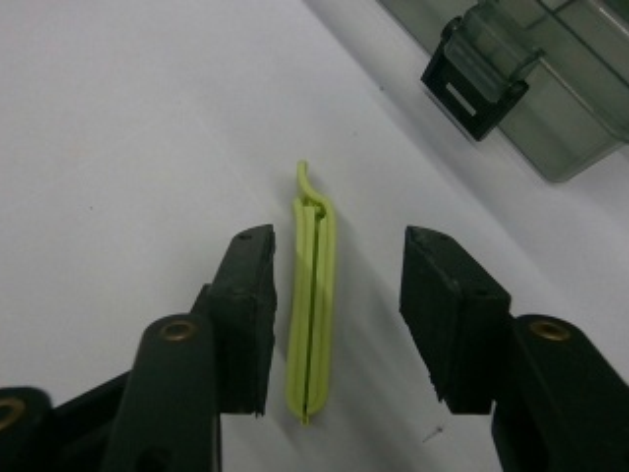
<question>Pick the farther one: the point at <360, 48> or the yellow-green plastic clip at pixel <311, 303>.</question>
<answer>point at <360, 48></answer>
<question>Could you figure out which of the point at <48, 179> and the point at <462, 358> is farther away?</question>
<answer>point at <48, 179></answer>
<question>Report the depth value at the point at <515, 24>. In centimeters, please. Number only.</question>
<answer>10.2</answer>
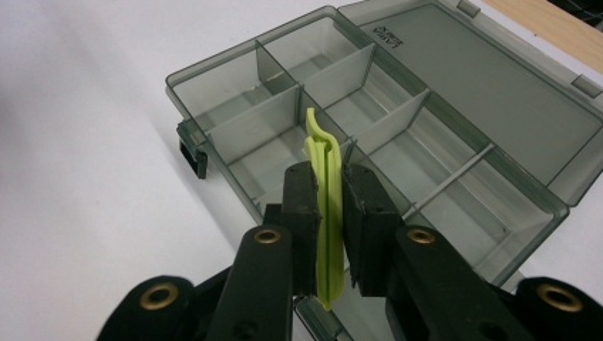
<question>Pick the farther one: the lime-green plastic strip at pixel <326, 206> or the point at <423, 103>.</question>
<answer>point at <423, 103></answer>
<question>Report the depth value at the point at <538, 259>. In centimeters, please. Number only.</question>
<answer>18.3</answer>
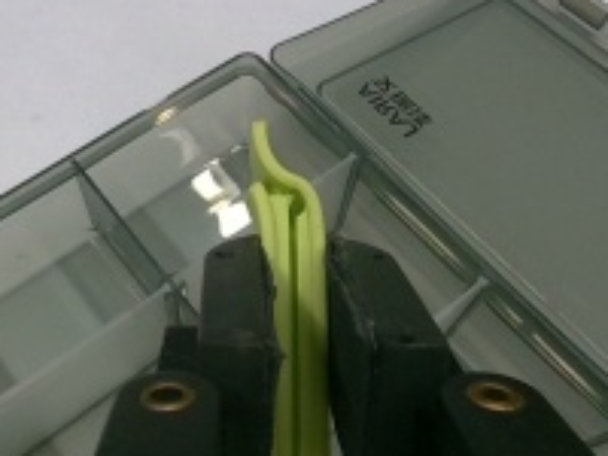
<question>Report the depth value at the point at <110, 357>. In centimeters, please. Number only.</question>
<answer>16.7</answer>
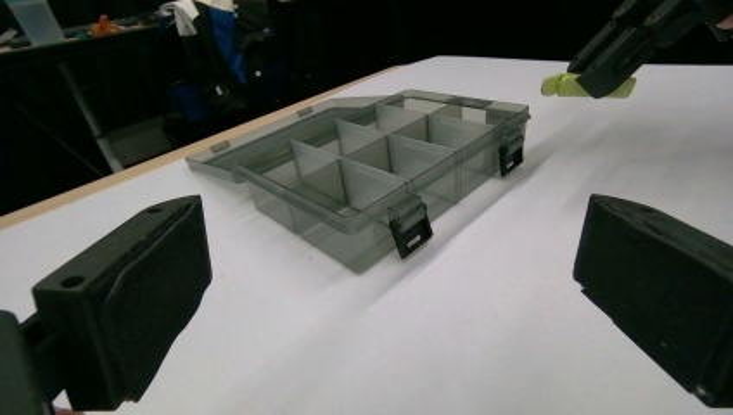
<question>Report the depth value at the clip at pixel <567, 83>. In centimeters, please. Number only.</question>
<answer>24.3</answer>
